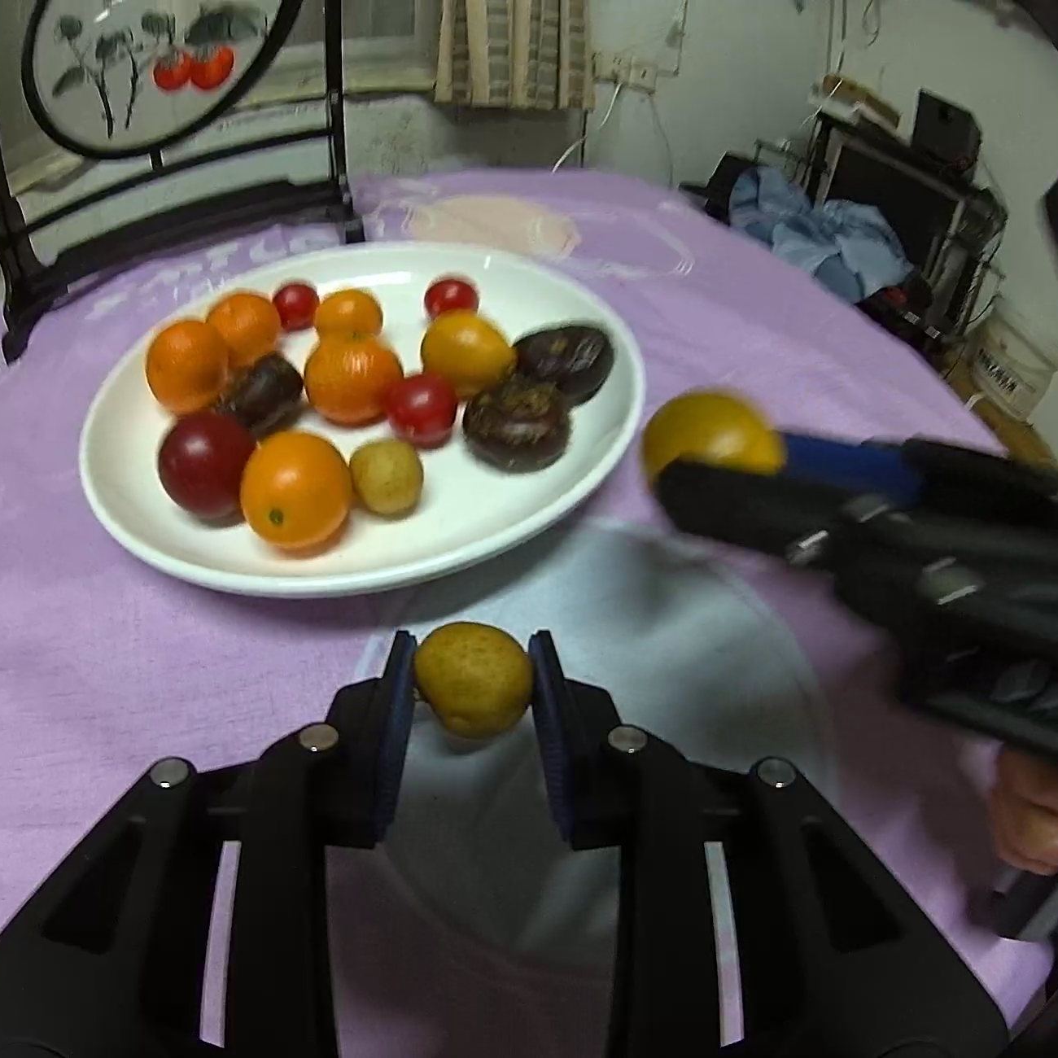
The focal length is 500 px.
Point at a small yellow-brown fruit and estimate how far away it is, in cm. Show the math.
Location: (471, 688)
Edge pixels: (432, 710), (520, 644)
Size in the image = √((520 - 432)² + (710 - 644)²) = 110 px
Real size ≈ 2.4 cm
Distance = focal length · real size / size in the image = 500 · 2.4 / 110 = 10.9 cm
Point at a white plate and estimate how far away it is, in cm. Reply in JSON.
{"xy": [162, 522], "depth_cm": 16.3}
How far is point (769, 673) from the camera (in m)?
0.146
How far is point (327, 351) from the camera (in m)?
0.193
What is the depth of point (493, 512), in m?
0.178
